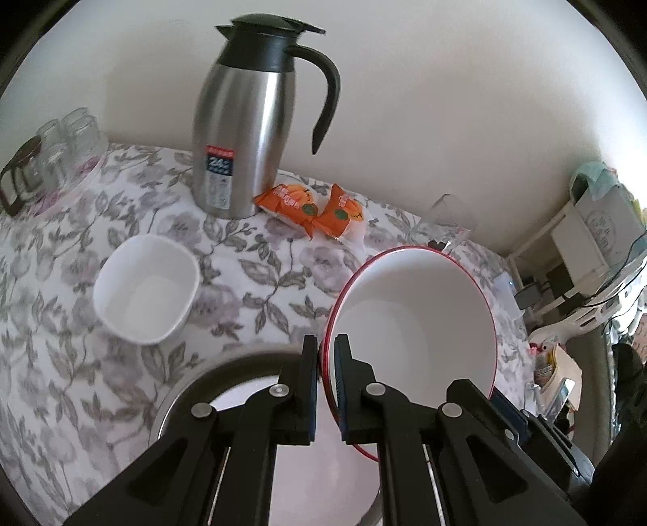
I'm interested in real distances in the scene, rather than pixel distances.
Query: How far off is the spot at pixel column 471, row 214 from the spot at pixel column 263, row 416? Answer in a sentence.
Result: As the crow flies, the spot at pixel column 263, row 416 to the spot at pixel column 471, row 214 is 444 mm.
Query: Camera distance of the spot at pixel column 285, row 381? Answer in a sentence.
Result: The camera sees the spot at pixel column 285, row 381 at a depth of 86 mm.
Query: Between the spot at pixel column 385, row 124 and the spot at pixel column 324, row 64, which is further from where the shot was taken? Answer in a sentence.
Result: Comparing how far the spot at pixel column 324, row 64 and the spot at pixel column 385, row 124 are from the camera, the farther is the spot at pixel column 385, row 124.
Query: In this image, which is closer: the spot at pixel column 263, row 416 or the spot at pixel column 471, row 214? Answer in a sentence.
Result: In the comparison between the spot at pixel column 263, row 416 and the spot at pixel column 471, row 214, the closer to the camera is the spot at pixel column 263, row 416.
